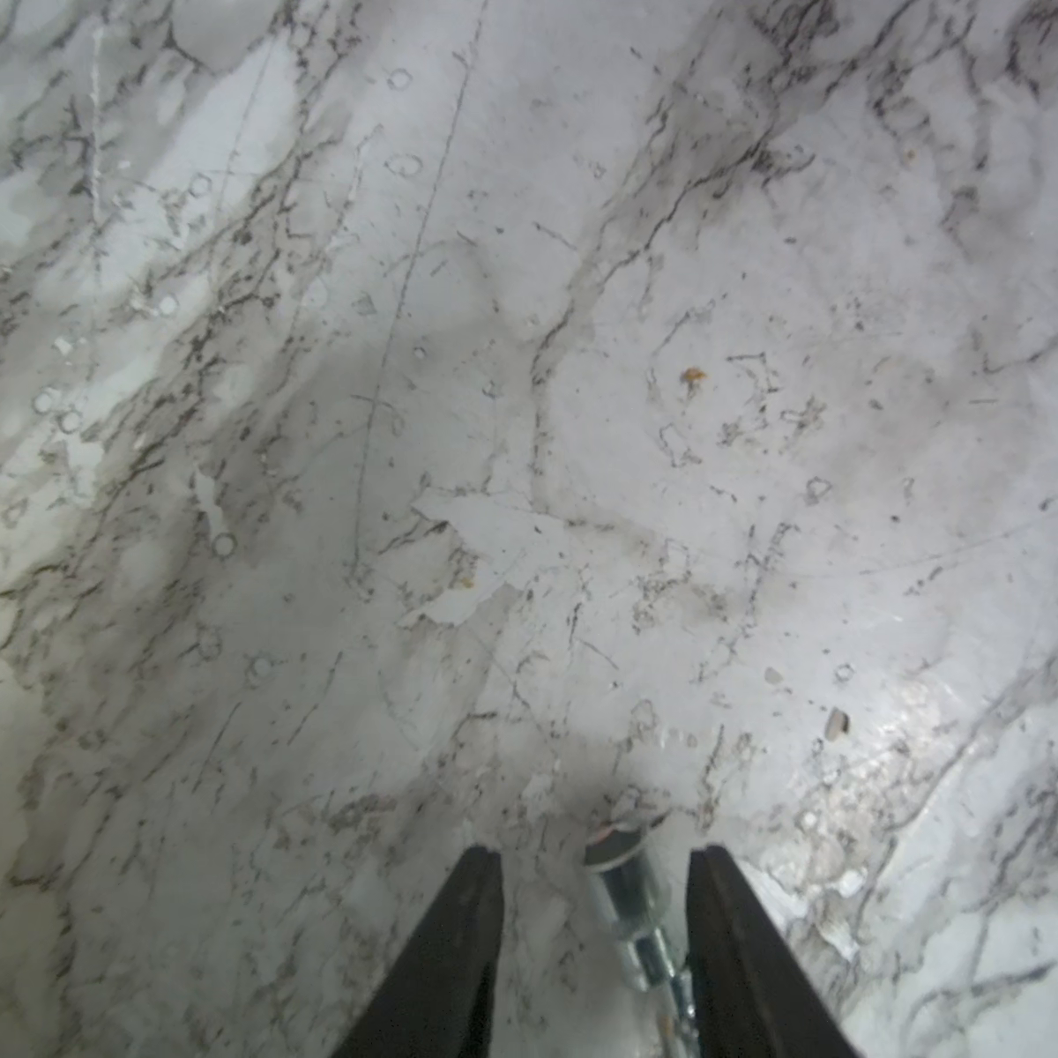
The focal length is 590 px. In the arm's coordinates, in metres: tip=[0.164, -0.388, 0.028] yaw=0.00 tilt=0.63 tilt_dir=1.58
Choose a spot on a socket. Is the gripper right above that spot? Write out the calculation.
Socket: pixel (629, 893)
Going straight down, the gripper lands at: (584, 838)
Error right in the picture ≈ 0.008 m
Error up in the picture ≈ -0.007 m
Picture right, in the arm's axes = (cos(yaw), sin(yaw)) = (cos(0.00), sin(0.00)) = (1.000, 0.000)
Picture up, in the arm's axes = (-sin(yaw), cos(yaw)) = (0.000, 1.000)
Move = error right × picture right + error up × picture up = 0.008 × (1.000, 0.000) + (-0.007) × (0.000, 1.000) = (0.008, -0.007) m
New position = tip + move = (0.164, -0.388) + (0.008, -0.007) = (0.172, -0.395) m
Distance to move = √(0.008² + (-0.007)²) = 0.011 m
Lined up (within 0.02 m)? 0.011 < 0.02, so yes
